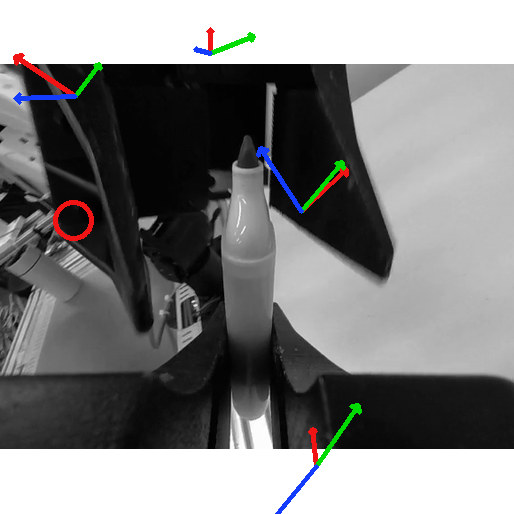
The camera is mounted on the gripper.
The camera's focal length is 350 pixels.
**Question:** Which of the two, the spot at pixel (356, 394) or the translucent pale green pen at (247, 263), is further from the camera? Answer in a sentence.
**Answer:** Between the spot at pixel (356, 394) and the translucent pale green pen at (247, 263), the more distant from the lens is the translucent pale green pen at (247, 263).

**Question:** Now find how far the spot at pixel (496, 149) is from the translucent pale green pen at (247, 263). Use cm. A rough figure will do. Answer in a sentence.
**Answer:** In the real scene, the translucent pale green pen at (247, 263) and the spot at pixel (496, 149) are separated by 46 cm, point to point.

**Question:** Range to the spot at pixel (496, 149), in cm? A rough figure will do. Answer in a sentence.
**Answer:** The z-distance from the camera to the spot at pixel (496, 149) is 42 cm.

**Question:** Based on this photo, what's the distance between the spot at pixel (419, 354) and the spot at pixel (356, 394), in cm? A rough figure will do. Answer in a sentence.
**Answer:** distance from the spot at pixel (419, 354) to the spot at pixel (356, 394) is roughly 33 cm

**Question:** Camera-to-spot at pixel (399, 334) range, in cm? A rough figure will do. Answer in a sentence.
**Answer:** From where the picture was taken, the spot at pixel (399, 334) is about 34 cm away.

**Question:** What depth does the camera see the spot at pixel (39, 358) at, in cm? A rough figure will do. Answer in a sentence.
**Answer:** Along the camera's viewing axis, the spot at pixel (39, 358) is 67 cm out.

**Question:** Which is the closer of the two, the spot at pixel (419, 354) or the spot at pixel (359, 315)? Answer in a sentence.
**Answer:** The nearer to the camera, of the spot at pixel (419, 354) and the spot at pixel (359, 315), is the spot at pixel (419, 354).

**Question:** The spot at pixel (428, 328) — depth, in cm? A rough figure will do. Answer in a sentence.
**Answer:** From the look of it, the spot at pixel (428, 328) is 33 cm from the camera.

